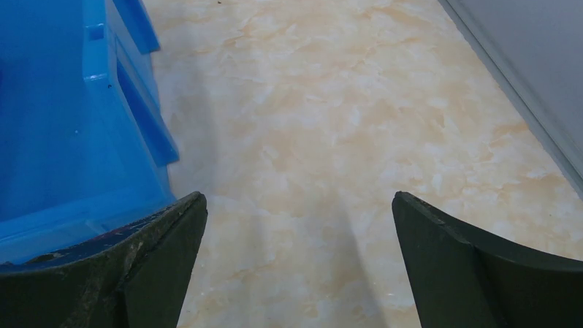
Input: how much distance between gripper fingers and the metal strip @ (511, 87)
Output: 25.6 centimetres.
